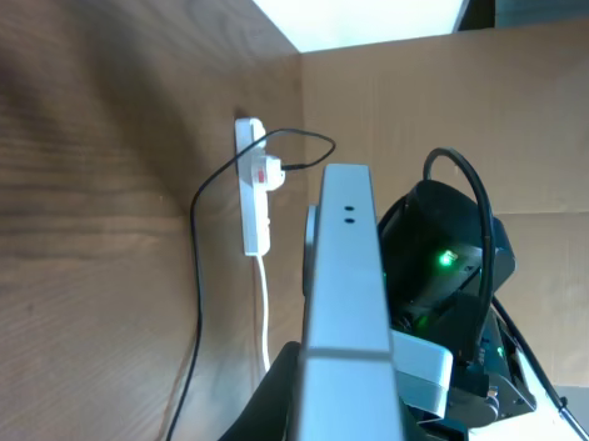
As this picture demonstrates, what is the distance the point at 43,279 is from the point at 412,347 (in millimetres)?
258

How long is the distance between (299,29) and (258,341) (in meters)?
0.63

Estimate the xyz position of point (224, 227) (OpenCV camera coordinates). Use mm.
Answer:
(-95, 10, 566)

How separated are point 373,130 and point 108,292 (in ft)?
2.49

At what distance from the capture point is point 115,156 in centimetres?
35.8

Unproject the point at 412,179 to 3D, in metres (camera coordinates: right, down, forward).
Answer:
(0.280, -0.098, 0.948)

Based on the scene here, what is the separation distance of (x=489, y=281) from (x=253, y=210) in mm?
445

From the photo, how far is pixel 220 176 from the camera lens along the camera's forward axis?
557mm

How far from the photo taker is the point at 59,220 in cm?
30.0

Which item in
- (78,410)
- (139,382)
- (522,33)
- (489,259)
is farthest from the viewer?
(522,33)

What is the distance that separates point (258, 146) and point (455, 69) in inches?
21.57

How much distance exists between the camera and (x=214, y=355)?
52.6 cm

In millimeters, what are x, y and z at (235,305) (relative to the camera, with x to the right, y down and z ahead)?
(-84, 123, 596)

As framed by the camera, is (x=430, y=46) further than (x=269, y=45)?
Yes

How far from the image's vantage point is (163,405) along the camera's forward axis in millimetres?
416

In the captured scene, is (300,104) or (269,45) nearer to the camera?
(269,45)

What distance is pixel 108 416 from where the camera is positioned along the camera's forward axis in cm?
34.1

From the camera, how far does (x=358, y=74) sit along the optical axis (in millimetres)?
959

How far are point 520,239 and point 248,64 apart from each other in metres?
0.70

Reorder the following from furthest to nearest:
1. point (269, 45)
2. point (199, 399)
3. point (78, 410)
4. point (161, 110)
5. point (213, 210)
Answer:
point (269, 45), point (213, 210), point (199, 399), point (161, 110), point (78, 410)

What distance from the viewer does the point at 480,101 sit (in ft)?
2.89

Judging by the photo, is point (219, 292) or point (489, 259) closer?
point (489, 259)

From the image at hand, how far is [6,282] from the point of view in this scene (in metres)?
0.26
